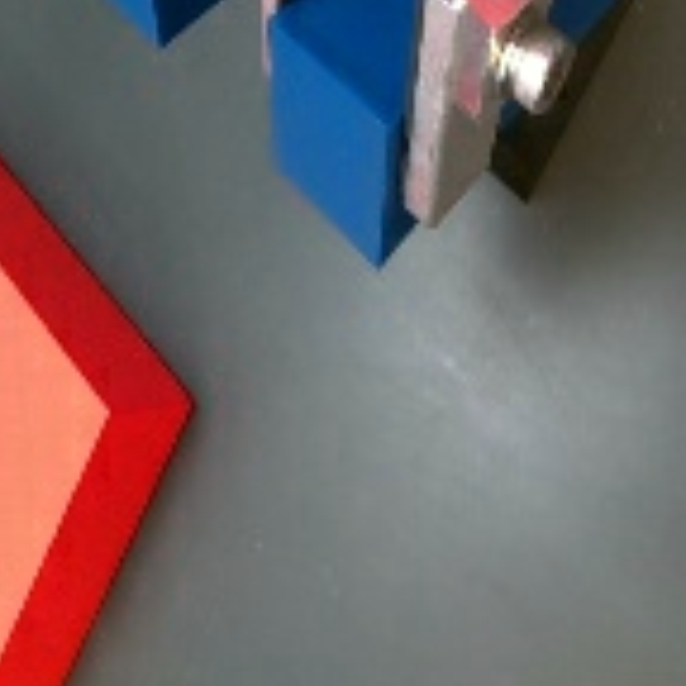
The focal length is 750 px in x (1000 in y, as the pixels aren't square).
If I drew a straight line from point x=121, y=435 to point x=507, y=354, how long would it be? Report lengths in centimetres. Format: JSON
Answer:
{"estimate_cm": 13.4}
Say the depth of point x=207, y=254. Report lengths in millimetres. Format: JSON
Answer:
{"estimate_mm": 297}
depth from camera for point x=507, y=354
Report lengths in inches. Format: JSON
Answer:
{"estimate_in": 9.9}
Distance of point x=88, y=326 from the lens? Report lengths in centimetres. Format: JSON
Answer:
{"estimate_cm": 28.3}
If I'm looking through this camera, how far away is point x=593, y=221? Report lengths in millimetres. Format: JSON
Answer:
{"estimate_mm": 240}
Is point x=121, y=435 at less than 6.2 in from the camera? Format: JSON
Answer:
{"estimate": false}
